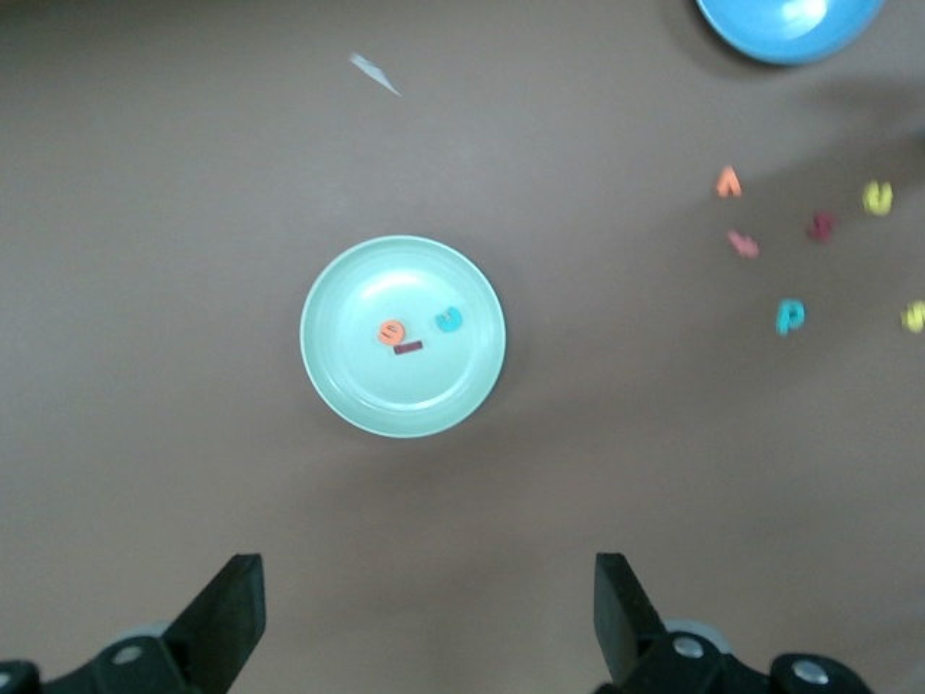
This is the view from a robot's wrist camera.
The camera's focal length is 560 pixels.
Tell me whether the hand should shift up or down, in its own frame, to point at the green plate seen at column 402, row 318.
Move the gripper up.
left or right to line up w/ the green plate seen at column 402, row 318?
left
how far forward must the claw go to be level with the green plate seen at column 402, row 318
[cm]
39.9 cm or so.
